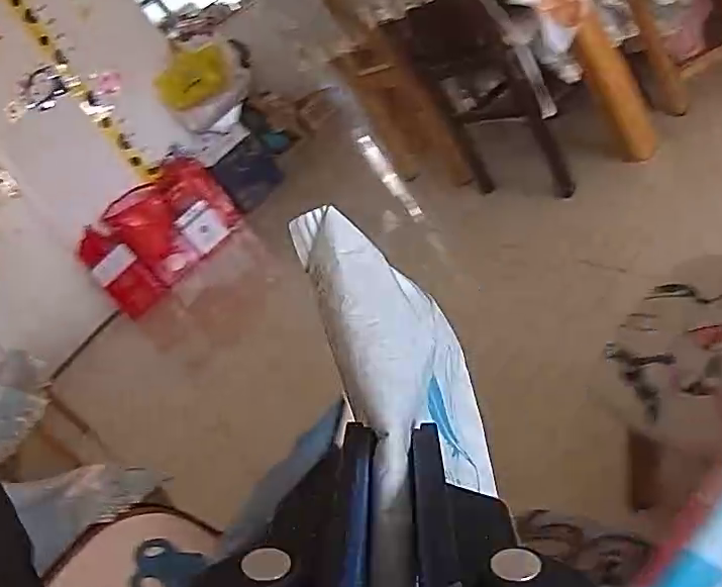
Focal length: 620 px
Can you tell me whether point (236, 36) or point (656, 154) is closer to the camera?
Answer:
point (656, 154)
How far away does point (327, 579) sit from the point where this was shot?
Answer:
8 centimeters
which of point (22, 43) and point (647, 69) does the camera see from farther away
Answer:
point (22, 43)
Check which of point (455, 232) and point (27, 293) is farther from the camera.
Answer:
point (27, 293)
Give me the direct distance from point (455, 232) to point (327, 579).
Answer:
163 centimeters
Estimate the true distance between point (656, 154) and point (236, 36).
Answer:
271 centimeters
